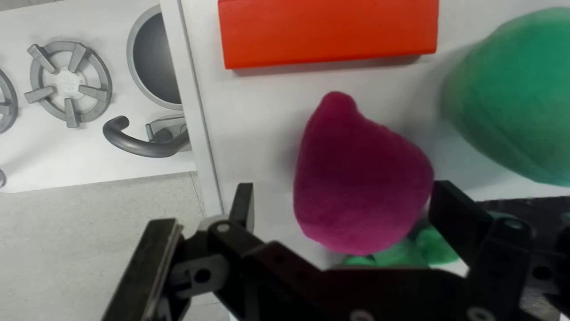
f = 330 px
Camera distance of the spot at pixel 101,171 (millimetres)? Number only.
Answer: 584
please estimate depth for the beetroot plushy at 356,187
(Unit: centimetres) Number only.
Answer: 13.2
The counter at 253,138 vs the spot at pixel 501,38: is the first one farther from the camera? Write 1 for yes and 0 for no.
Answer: 1
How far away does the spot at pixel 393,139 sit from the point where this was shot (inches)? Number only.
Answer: 5.3
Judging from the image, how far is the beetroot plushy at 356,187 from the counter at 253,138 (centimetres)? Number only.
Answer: 6.0
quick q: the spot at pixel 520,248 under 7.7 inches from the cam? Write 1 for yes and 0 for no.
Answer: 1
